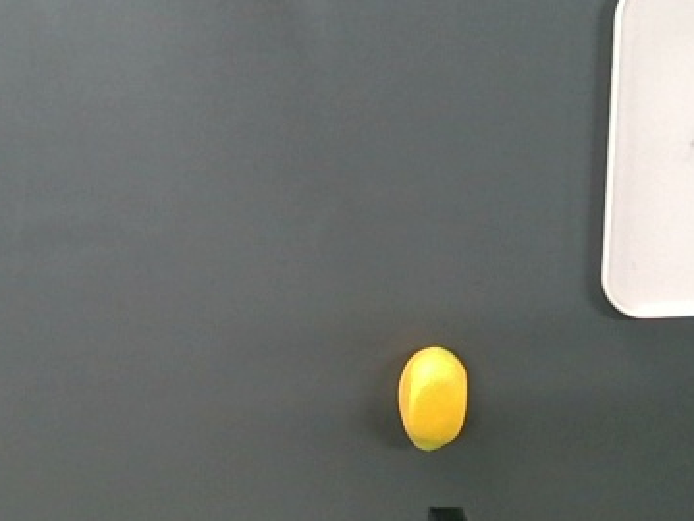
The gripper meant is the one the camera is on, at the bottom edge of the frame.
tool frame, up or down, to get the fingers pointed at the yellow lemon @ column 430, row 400 Down.
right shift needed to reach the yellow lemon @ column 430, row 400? Yes.
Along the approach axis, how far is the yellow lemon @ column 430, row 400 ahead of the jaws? About 39.2 centimetres.
